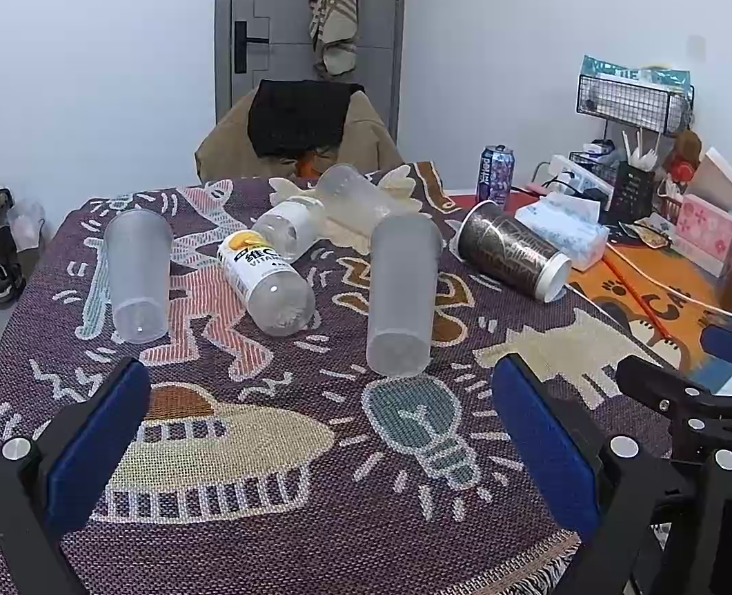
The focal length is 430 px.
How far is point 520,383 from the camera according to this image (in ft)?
0.342

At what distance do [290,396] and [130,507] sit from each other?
0.521 feet

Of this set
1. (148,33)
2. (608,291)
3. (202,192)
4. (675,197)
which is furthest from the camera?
(148,33)

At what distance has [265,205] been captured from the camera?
66.8 centimetres

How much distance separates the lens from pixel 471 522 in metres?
0.256

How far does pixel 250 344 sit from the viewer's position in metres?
0.391

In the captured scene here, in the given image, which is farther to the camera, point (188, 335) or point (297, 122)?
point (297, 122)

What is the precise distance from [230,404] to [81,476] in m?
0.264

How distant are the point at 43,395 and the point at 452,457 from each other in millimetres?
338

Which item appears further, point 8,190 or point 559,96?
point 8,190

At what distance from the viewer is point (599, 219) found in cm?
78.6

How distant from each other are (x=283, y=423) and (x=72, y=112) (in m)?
1.790

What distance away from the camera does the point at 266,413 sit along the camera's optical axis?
0.324m

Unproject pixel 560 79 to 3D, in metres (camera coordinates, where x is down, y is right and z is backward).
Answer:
(-0.620, 0.601, -1.049)

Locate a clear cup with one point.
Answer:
[360, 192]

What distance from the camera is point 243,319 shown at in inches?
16.69

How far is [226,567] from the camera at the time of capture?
0.212 m

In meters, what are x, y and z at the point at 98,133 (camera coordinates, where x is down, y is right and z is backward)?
(-0.680, -1.147, -1.463)

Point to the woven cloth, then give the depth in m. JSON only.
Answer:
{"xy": [290, 571], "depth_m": 0.216}
